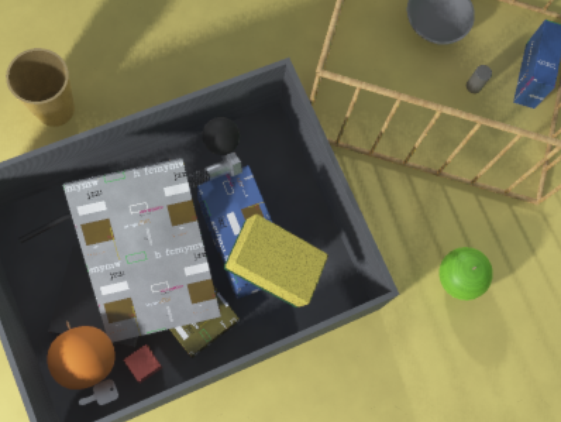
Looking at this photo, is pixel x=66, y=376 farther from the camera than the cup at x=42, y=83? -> No.
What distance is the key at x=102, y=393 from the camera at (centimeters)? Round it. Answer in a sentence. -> Looking through the camera, the key at x=102, y=393 is about 94 centimeters away.
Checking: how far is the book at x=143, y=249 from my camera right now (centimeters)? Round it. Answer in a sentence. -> The book at x=143, y=249 appears at a camera distance of 89 centimeters.
